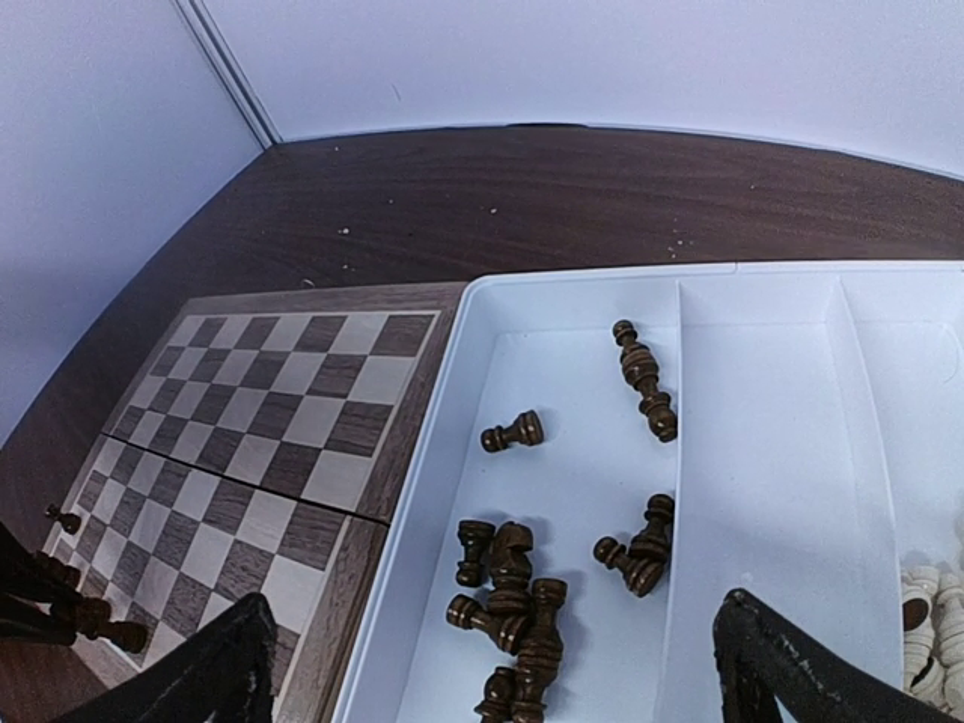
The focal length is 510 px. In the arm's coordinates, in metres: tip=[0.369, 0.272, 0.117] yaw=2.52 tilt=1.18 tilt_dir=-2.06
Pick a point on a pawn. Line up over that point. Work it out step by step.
Pawn: pixel (523, 430)
Where the gripper would land: (580, 677)
Error right in the image: about -0.013 m
Error up in the image: about 0.108 m
Image right, in the arm's axes = (cos(yaw), sin(yaw)) = (cos(2.52), sin(2.52)) = (-0.813, 0.582)
Image up, in the arm's axes = (-sin(yaw), cos(yaw)) = (-0.582, -0.813)
Move = error right * image right + error up * image up = -0.013 * (-0.813, 0.582) + 0.108 * (-0.582, -0.813) = (-0.052, -0.095) m
Target = tip + move = (0.369, 0.272) + (-0.052, -0.095) = (0.317, 0.177) m
Length of the move = sqrt((-0.052)^2 + (-0.095)^2) = 0.108 m
Already lined up (within 0.02 m)? 0.108 >= 0.02, so no
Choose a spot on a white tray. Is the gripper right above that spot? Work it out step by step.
White tray: pixel (811, 470)
Where the gripper would land: (580, 677)
Error right in the image: about 0.107 m
Error up in the image: about 0.064 m
Image right, in the arm's axes = (cos(yaw), sin(yaw)) = (cos(2.52), sin(2.52)) = (-0.813, 0.582)
Image up, in the arm's axes = (-sin(yaw), cos(yaw)) = (-0.582, -0.813)
Move = error right * image right + error up * image up = 0.107 * (-0.813, 0.582) + 0.064 * (-0.582, -0.813) = (-0.124, 0.010) m
Target = tip + move = (0.369, 0.272) + (-0.124, 0.010) = (0.245, 0.282) m
Length of the move = sqrt((-0.124)^2 + 0.010^2) = 0.124 m
Lined up (within 0.02 m)? 0.124 >= 0.02, so no
